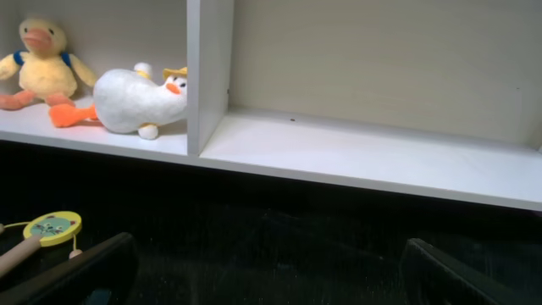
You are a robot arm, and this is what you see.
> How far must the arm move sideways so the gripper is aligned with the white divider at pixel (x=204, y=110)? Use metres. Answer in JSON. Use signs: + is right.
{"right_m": -0.090}
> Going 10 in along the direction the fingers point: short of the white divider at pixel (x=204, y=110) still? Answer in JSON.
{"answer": false}
